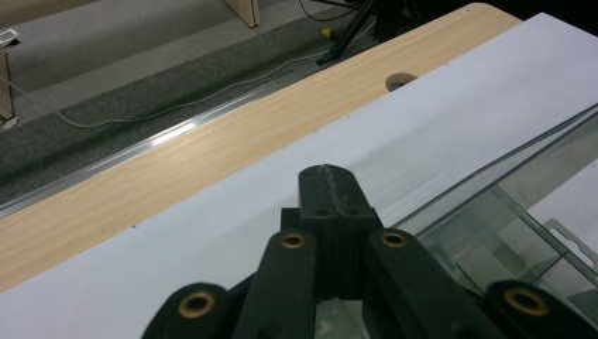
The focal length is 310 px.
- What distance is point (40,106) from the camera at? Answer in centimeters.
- 133.1 centimeters.
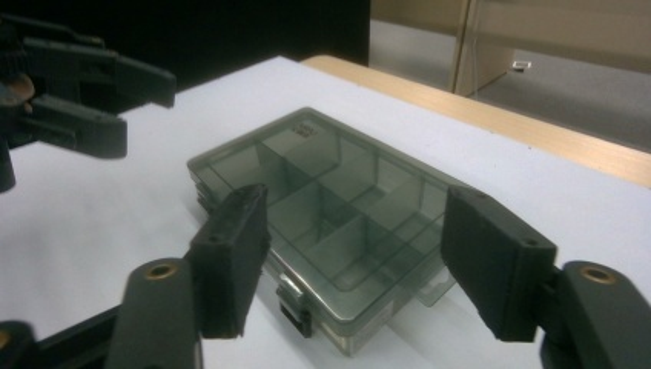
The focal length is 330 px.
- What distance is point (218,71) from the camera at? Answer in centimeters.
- 95.4 centimeters.
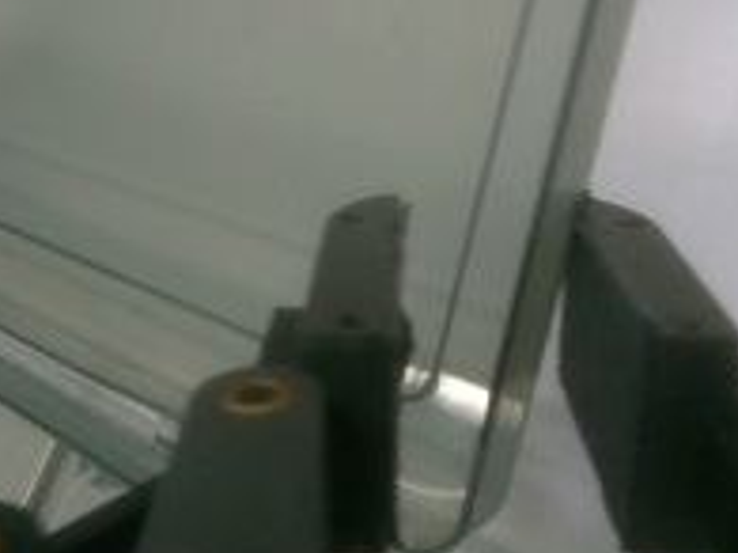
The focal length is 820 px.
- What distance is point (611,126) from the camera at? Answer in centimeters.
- 13.5 centimeters.
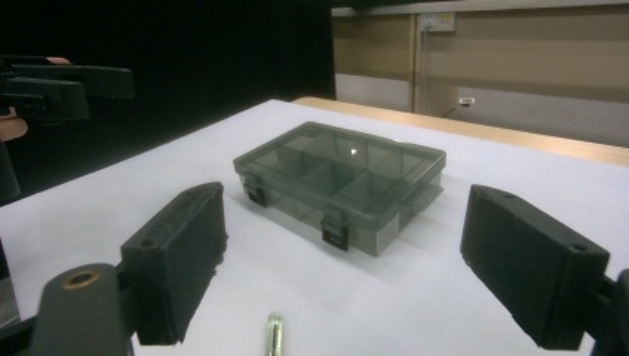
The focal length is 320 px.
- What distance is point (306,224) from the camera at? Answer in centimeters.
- 32.8 centimeters.
